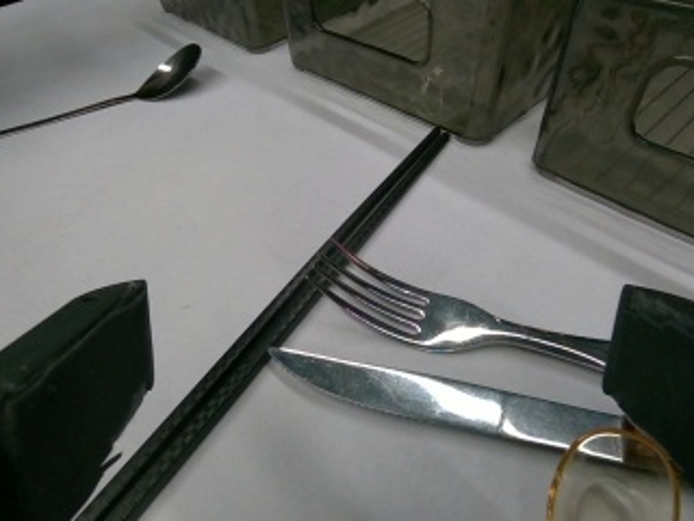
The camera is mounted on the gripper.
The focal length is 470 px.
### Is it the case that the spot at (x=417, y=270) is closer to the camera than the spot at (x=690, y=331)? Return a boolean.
False

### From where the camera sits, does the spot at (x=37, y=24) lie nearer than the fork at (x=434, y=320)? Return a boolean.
False

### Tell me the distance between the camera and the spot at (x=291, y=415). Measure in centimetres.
About 14.7cm

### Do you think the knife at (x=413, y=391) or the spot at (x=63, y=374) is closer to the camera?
The spot at (x=63, y=374)

